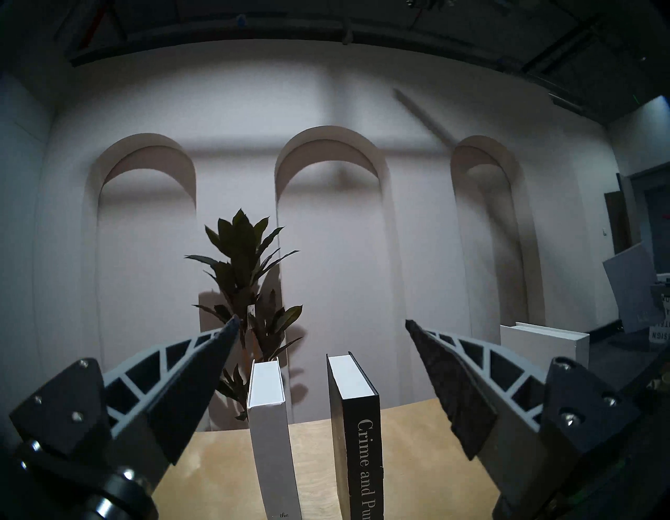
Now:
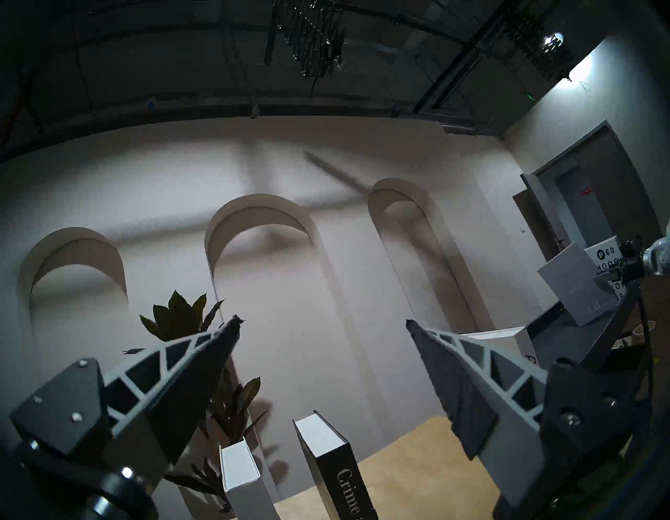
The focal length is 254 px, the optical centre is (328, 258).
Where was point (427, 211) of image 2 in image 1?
[514, 183]
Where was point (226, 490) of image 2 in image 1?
[249, 406]
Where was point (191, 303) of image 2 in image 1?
[253, 224]
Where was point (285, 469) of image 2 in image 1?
[304, 393]
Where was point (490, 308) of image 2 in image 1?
[548, 305]
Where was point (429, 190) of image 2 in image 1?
[521, 160]
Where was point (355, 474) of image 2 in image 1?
[376, 427]
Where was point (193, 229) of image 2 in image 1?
[265, 153]
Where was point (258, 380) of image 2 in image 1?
[300, 308]
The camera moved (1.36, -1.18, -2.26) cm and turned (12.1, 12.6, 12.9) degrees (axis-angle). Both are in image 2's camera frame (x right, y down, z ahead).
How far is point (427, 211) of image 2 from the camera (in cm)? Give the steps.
In image 1: (514, 183)
Lens distortion: too large to triangulate
Estimated depth ≈ 252.8 cm
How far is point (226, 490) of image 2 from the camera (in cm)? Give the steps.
In image 1: (249, 406)
Lens distortion: too large to triangulate
Estimated depth ≈ 21.1 cm
